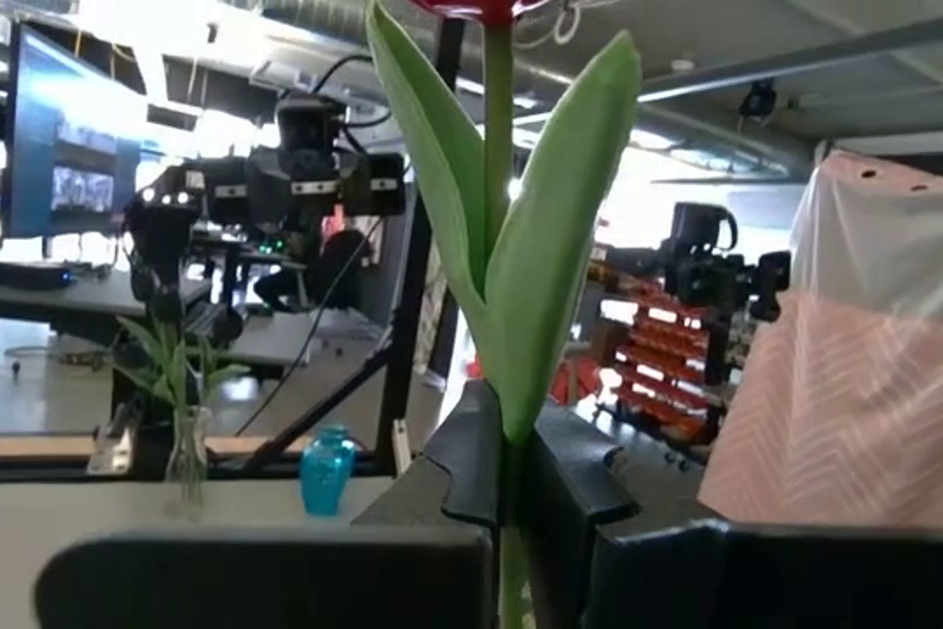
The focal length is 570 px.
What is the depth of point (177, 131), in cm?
496.4
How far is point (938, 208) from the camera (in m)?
1.596
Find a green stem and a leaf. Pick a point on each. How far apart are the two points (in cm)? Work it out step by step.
Green stem: at (500, 34), depth ~ 9.7 cm
Leaf: at (542, 250), depth ~ 8.6 cm
Difference across the image ~ 3.9 cm
Depth difference = 9.7 - 8.6 = 1.1 cm
Total distance = sqrt(difference across the image**2 + depth difference**2) = sqrt(3.9**2 + 1.1**2) = 4.1 cm
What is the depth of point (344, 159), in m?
0.545
